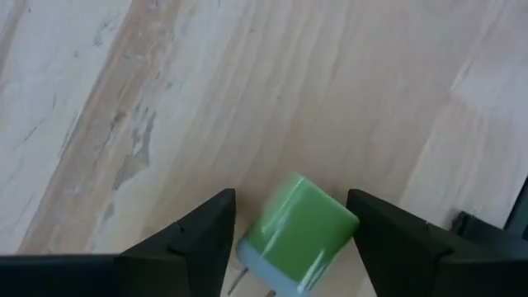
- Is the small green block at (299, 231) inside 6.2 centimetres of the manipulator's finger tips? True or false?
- True
